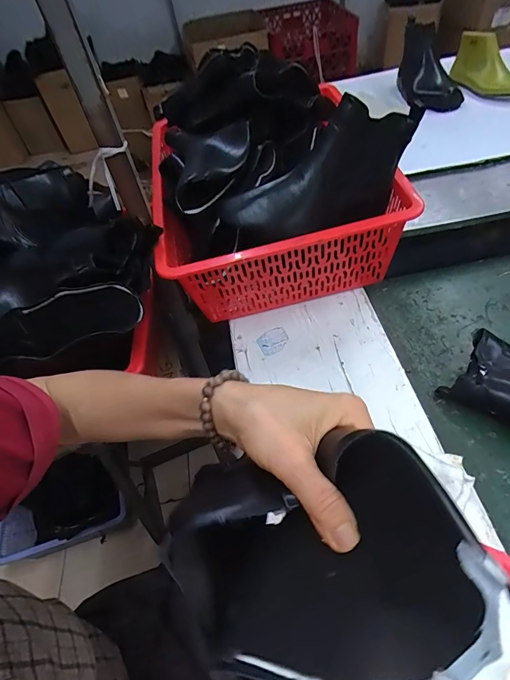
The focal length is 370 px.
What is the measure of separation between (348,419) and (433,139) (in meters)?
0.914

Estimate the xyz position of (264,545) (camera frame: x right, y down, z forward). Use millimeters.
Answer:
(8, 156, 271)

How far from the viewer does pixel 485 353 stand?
0.505 metres

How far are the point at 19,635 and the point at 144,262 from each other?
1.456ft

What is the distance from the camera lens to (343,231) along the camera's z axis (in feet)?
1.643

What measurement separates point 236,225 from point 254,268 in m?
0.064

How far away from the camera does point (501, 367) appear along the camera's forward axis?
1.610 ft

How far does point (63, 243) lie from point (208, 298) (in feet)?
0.705

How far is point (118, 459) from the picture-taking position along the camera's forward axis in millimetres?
1102

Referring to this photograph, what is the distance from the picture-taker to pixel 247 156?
577 mm

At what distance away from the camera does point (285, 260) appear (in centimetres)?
53.4

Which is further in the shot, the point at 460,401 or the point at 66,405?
the point at 460,401

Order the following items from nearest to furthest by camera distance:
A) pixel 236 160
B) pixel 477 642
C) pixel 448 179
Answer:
pixel 477 642, pixel 236 160, pixel 448 179

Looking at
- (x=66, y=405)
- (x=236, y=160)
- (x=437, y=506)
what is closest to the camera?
(x=437, y=506)

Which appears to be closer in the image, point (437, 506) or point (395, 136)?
point (437, 506)

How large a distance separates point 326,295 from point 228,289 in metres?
0.167

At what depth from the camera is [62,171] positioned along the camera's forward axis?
605 millimetres

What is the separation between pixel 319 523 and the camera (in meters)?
0.213

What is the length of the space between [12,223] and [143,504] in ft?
2.872

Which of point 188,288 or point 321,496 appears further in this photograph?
point 188,288

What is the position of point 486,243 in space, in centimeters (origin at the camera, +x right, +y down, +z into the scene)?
(70.5, -28.9, 112.3)

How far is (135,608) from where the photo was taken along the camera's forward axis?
0.402m

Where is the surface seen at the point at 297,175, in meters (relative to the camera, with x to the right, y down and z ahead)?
(0.059, -0.216, 0.516)
